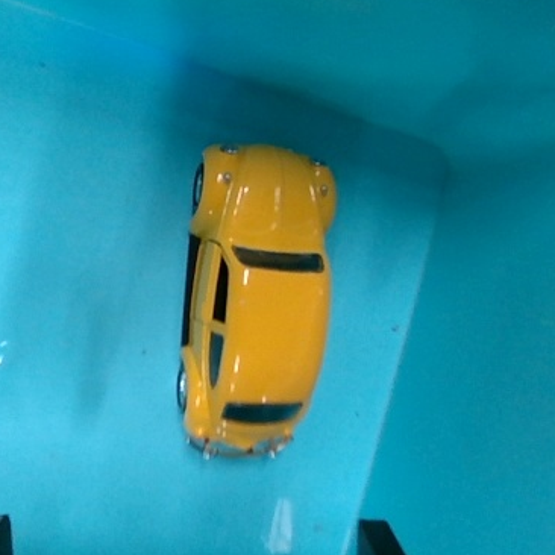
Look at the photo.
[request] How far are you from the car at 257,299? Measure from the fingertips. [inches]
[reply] about 2.8 in
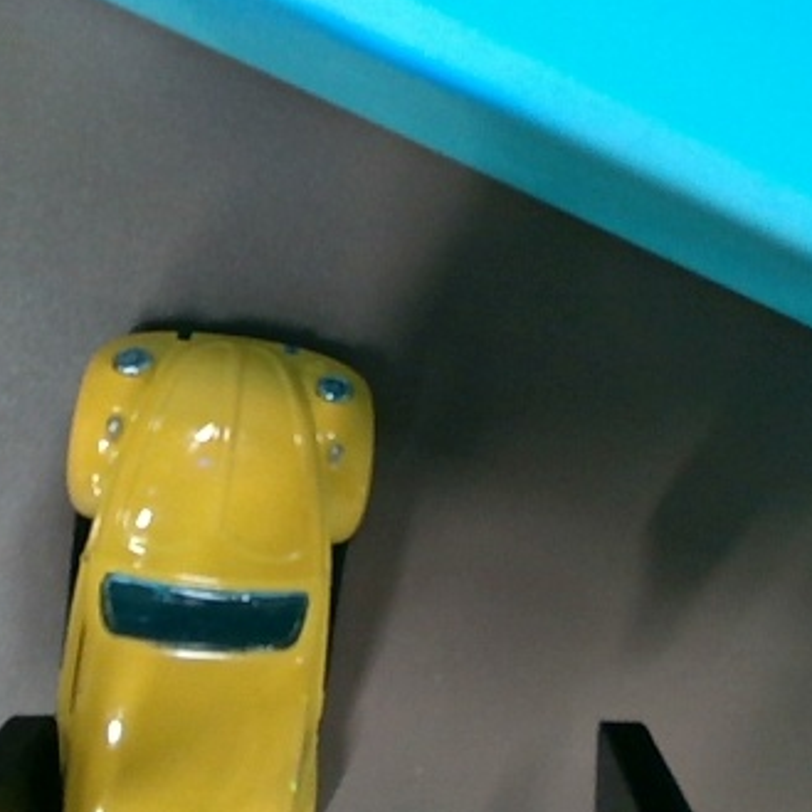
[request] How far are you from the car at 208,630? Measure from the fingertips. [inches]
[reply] about 1.5 in
